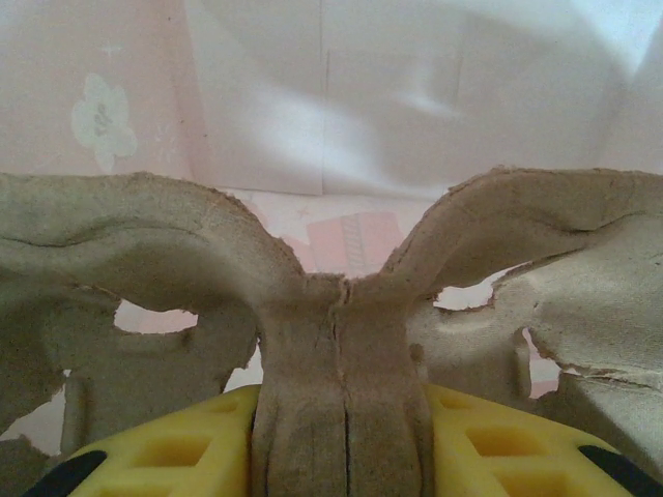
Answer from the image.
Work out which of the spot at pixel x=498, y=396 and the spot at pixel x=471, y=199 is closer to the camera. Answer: the spot at pixel x=471, y=199
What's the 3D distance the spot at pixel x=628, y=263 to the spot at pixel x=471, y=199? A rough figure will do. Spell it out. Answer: forty-five millimetres
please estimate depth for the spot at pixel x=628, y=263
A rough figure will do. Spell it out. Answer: eighty-nine millimetres
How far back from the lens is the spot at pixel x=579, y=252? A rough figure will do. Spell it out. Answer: ninety-two millimetres
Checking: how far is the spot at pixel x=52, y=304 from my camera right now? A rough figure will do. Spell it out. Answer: ninety-one millimetres
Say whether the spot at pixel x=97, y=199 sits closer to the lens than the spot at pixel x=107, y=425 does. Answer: yes
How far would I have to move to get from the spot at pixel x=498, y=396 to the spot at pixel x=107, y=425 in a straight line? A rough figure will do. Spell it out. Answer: ninety-nine millimetres
